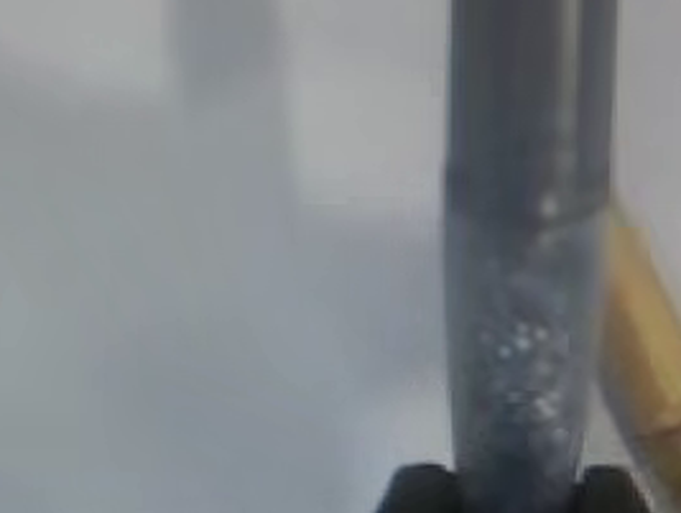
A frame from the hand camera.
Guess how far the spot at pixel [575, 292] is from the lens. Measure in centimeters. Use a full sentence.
In camera coordinates, the spot at pixel [575, 292] has a depth of 10.2 centimeters.
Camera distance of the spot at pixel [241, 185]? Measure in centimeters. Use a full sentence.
Looking through the camera, the spot at pixel [241, 185] is about 18.8 centimeters away.
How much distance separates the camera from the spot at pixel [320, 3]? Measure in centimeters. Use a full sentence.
The photo places the spot at pixel [320, 3] at a depth of 18.9 centimeters.
